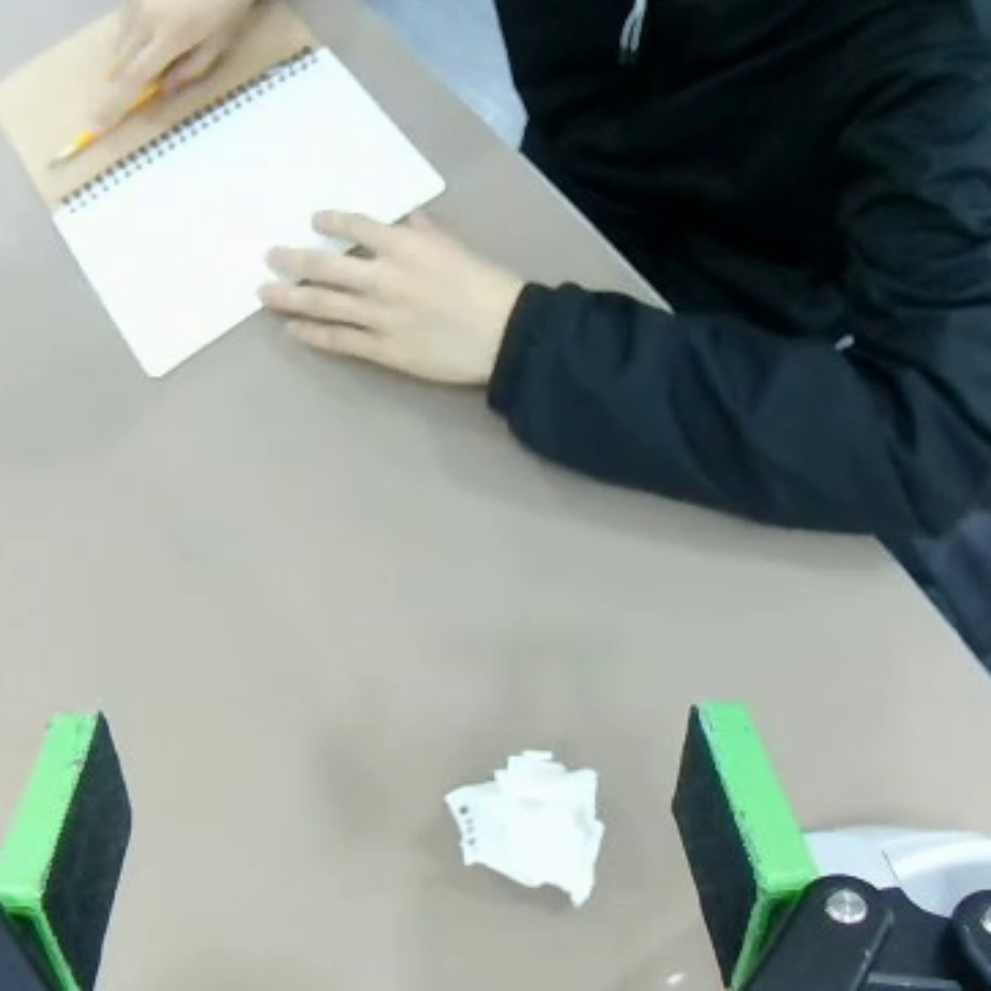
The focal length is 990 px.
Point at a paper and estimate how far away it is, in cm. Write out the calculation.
Position in the image: (530, 828)
Endpoints: (457, 789), (600, 843)
Span in pixels = √((600 - 457)² + (843 - 789)²) = 153 px
Physical span ≈ 7.8 cm
Depth = focal length × physical span / span in pixels = 990 × 7.8 / 153 = 50.5 cm
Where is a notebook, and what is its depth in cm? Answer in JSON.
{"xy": [217, 176], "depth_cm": 58.1}
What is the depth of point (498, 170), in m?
0.584
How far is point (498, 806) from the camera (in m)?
0.487
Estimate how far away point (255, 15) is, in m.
0.615
